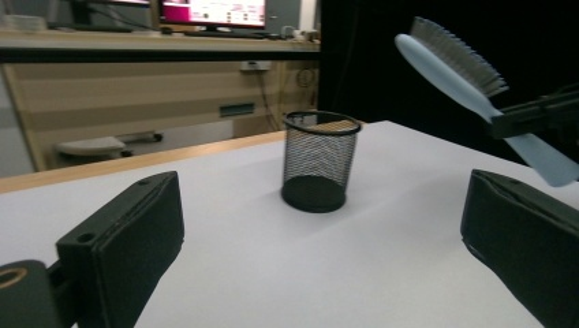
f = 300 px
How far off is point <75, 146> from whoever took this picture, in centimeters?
About 169.4 centimeters
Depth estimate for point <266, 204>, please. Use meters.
About 0.351 meters
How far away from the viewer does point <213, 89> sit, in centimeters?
About 150.9 centimeters
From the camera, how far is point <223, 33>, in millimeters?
About 1716 millimeters
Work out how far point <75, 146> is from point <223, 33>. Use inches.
About 42.3 inches
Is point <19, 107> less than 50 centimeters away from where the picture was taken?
No
